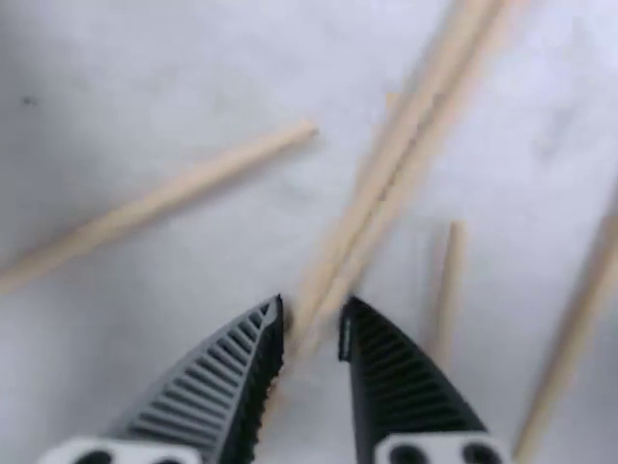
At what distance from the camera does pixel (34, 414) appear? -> 144 millimetres
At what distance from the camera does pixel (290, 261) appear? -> 118 millimetres
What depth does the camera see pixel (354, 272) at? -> 119 millimetres
